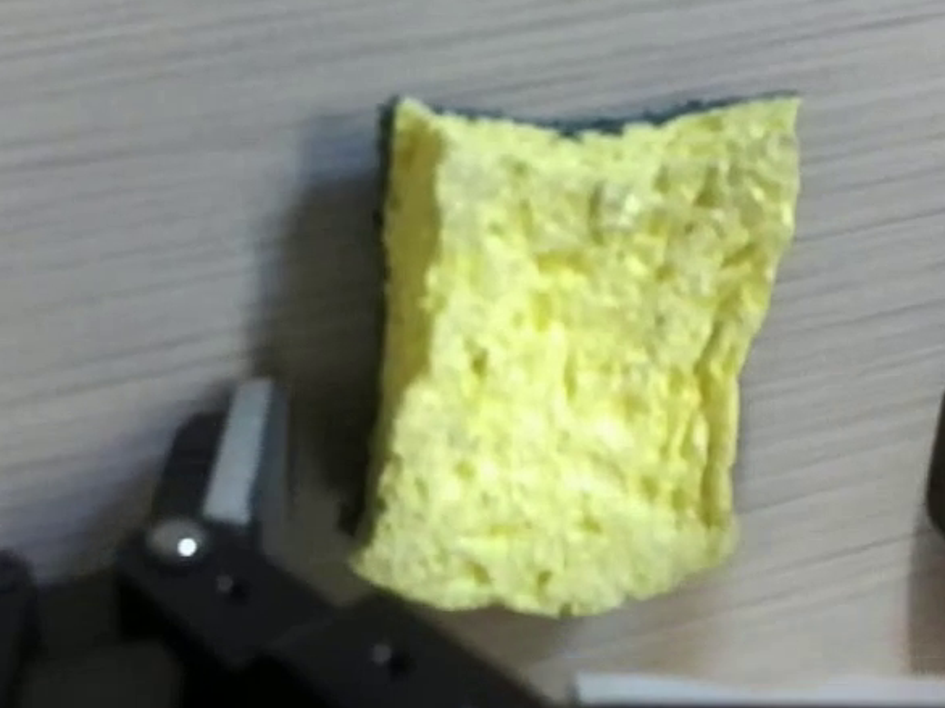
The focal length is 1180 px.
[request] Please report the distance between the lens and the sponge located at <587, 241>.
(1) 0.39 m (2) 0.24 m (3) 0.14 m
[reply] 3
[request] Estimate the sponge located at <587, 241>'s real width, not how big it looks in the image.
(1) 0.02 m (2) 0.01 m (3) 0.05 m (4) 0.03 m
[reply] 3
